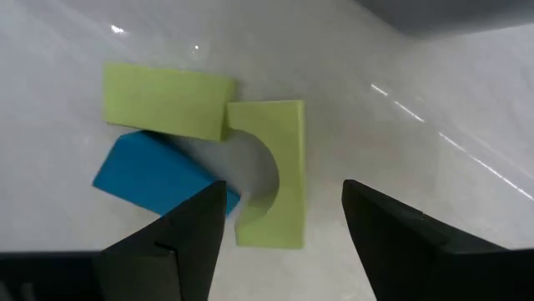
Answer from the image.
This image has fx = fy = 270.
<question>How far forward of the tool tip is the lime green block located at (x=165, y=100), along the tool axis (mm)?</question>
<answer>Looks like 25 mm.</answer>
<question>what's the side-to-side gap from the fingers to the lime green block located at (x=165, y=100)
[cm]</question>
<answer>Roughly 5.5 cm to the left for the lime green block located at (x=165, y=100).</answer>
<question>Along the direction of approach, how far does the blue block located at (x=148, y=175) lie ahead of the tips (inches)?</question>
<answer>About 0.6 in, forward only.</answer>
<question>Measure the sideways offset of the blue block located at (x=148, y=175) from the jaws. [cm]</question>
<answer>6.4 cm to the left, roughly.</answer>
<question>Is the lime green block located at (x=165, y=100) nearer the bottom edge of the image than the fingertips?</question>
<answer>No.</answer>
